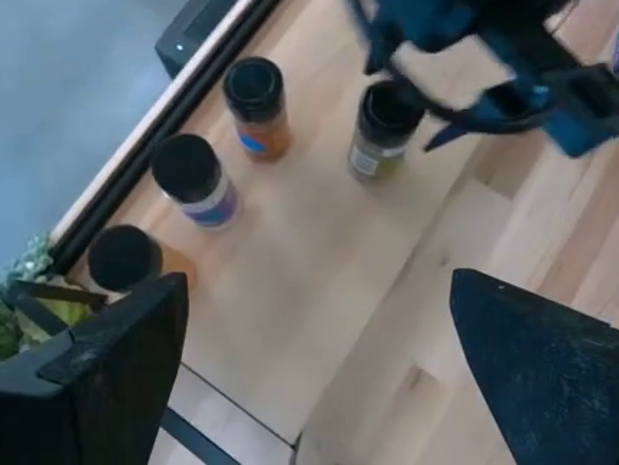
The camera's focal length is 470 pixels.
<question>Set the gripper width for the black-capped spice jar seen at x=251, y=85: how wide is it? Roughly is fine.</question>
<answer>Just about 4 cm.</answer>
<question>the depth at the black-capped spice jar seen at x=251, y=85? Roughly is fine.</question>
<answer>Around 33 cm.</answer>
